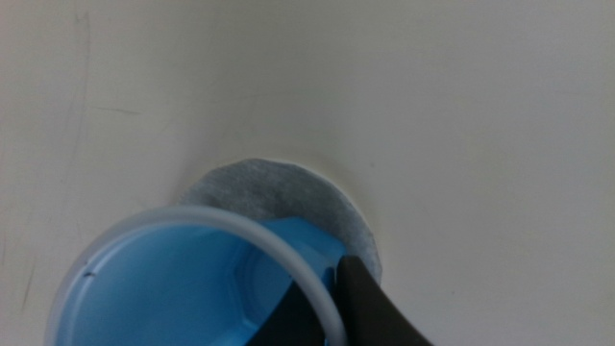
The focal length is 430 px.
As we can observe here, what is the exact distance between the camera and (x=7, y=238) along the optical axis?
0.206 metres

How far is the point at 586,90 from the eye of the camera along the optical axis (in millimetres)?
141

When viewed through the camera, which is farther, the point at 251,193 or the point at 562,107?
the point at 251,193

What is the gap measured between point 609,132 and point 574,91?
17 millimetres

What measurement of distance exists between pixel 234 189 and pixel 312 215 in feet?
0.108

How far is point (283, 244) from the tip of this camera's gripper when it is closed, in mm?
46

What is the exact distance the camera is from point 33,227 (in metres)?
0.201

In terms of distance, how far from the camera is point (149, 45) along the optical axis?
0.593ft

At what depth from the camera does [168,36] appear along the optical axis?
0.585ft

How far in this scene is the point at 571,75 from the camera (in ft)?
0.466

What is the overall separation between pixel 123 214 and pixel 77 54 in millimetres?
73

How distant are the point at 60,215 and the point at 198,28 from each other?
106mm

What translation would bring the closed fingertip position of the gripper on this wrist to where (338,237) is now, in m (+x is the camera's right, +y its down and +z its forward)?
(0.005, -0.007, 0.044)

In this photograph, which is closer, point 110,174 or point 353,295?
point 353,295

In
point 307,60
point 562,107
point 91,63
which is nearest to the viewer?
point 562,107

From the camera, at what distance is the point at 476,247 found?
0.504 feet

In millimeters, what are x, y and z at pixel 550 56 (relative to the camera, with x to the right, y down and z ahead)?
(79, -38, 143)

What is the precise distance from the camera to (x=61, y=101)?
19.4 cm

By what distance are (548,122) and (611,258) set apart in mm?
49

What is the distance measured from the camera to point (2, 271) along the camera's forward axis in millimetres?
207

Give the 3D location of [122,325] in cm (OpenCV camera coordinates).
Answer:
(-6.4, 5.3, 15.2)

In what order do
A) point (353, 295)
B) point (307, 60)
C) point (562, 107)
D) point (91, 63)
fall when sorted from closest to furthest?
point (353, 295) → point (562, 107) → point (307, 60) → point (91, 63)

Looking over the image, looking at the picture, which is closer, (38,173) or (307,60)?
(307,60)

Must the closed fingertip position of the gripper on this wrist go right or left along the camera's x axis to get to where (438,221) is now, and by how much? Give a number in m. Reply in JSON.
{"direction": "right", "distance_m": 0.040}

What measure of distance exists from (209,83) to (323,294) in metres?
0.109

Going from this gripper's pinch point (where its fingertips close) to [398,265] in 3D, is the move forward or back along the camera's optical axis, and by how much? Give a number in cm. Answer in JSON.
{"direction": "forward", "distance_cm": 4.2}

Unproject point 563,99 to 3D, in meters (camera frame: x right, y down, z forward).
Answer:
(0.084, -0.024, 0.143)
